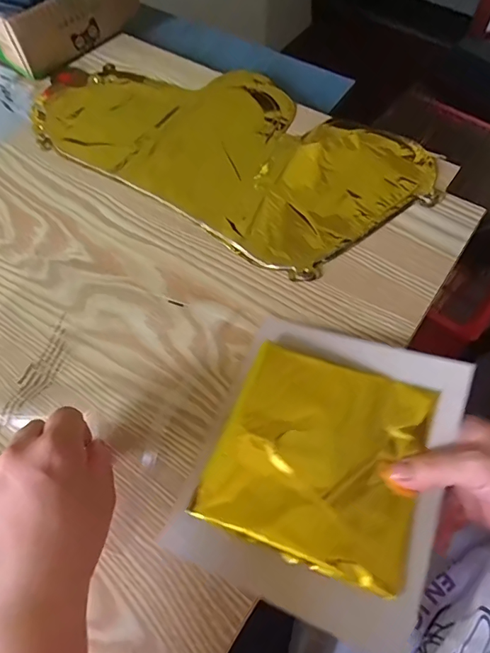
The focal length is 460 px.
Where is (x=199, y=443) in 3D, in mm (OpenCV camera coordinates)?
(-34, 87, 339)

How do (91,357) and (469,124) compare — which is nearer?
(91,357)

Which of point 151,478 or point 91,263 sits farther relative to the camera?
point 91,263

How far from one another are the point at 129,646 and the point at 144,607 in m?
0.022

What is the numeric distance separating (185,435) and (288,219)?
8.56 inches

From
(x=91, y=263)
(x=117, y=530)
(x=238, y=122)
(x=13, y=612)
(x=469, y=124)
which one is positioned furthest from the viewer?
(x=469, y=124)

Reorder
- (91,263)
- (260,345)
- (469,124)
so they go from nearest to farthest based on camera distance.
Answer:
1. (260,345)
2. (91,263)
3. (469,124)

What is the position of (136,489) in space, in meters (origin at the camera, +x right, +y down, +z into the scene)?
(-0.077, 0.116, 0.324)

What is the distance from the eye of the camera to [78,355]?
1.238 feet

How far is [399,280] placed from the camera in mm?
402

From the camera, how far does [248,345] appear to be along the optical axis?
1.231ft

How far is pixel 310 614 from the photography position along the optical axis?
0.903 feet

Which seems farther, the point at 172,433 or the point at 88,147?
the point at 88,147

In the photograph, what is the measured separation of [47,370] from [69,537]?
0.552ft

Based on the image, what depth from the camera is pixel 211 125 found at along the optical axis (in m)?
0.502

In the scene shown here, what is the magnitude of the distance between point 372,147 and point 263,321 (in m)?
0.235

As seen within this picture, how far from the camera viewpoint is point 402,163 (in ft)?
1.510

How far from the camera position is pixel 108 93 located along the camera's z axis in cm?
53.4

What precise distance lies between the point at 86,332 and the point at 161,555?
187mm

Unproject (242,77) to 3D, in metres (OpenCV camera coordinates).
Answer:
(-0.003, -0.299, 0.547)

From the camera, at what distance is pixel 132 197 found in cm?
46.5

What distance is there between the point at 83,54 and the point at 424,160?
17.41 inches

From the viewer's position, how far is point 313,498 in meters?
0.300
